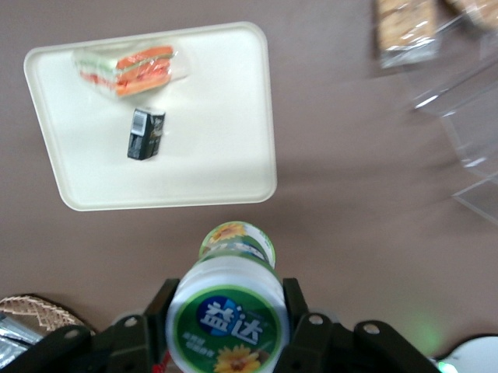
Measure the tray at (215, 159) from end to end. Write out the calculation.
Physical span ≈ 38.6 cm
Edges: (40, 128), (271, 110)
Span in pixels = √((271 − 40)² + (128 − 110)²) = 232 px
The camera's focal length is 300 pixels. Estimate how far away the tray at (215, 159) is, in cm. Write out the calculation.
Distance from the camera = focal length × physical span / span in pixels = 300 × 38.6 / 232 = 49.9 cm
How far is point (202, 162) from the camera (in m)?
0.49
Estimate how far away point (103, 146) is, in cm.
49.7
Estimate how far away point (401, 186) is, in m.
0.47
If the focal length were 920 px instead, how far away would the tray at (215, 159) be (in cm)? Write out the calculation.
Distance from the camera = focal length × physical span / span in pixels = 920 × 38.6 / 232 = 153.1 cm
